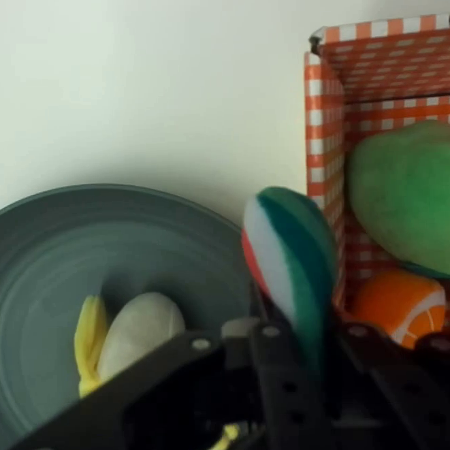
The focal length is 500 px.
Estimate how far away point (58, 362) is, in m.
0.34
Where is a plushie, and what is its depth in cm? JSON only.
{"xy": [291, 239], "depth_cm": 14.9}
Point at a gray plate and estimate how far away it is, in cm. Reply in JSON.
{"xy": [26, 272], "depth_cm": 31.4}
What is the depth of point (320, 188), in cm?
19.2
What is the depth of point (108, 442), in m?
0.09
